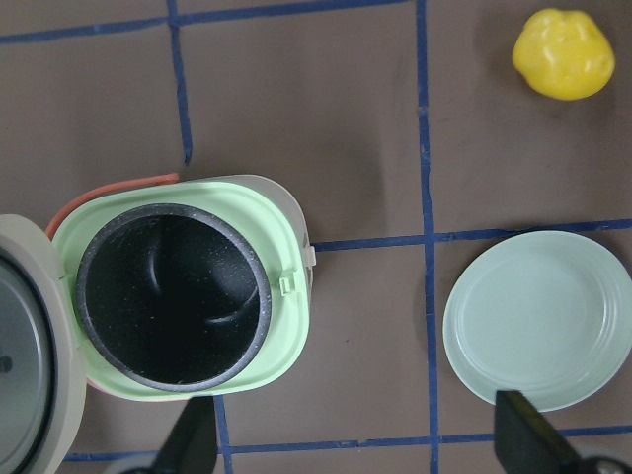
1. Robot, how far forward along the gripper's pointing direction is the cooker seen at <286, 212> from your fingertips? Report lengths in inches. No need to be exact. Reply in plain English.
The forward distance from the fingertips along the gripper's axis to the cooker seen at <286, 212> is 8 in.
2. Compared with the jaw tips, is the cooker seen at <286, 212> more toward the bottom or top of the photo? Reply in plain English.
The cooker seen at <286, 212> is nearer the top of the photo than the jaw tips.
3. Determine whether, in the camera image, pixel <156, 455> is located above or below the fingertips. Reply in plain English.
Pixel <156, 455> appears below the fingertips in the camera image.
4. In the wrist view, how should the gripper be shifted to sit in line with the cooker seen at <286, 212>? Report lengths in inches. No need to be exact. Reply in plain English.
The in-plane displacement between the gripper axis and the cooker seen at <286, 212> amounts to 1 in to the left and 2 in up.
